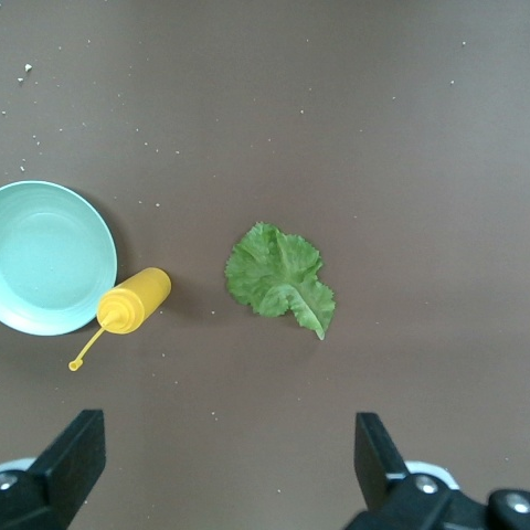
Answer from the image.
<question>The location of the lettuce leaf at (273,265): how do I move the bottle at (128,304) there, using the camera's left/right, up/down and forward/back? Use cm. Count right and up and forward as positive. Format: JSON</question>
<answer>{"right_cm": 14.5, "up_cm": 3.8, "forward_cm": 13.3}</answer>
<question>How far should the plate at (40,256) move left/right, up/down and forward/back, in the camera's frame, to reach where the lettuce leaf at (273,265) is? Use cm. Use signs: + is right and up and forward. Format: JSON</question>
<answer>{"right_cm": 30.5, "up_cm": -1.2, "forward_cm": -0.7}</answer>
<question>For grasp planning: is the width of the lettuce leaf less than 20 cm? Format: JSON</question>
<answer>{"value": true}</answer>
